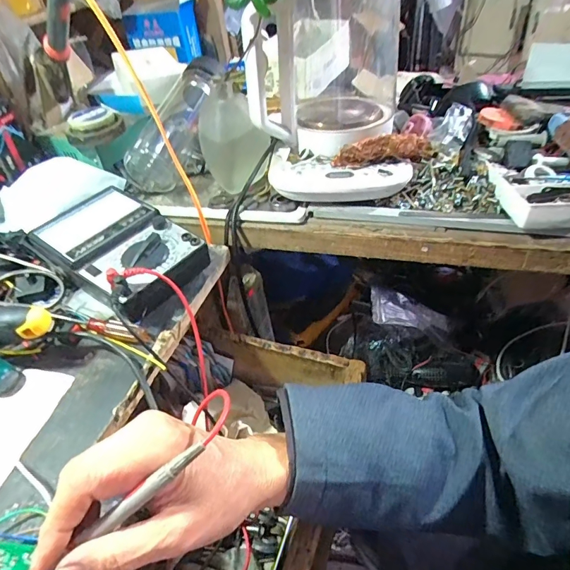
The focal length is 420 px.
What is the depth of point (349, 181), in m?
0.476
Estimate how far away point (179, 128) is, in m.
0.548
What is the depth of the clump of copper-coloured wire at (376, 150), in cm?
49.9
